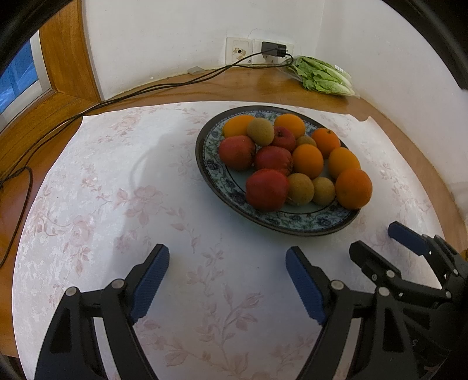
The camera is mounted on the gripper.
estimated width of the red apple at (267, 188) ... 2.9 cm
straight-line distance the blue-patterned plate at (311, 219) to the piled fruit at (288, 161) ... 5.0 cm
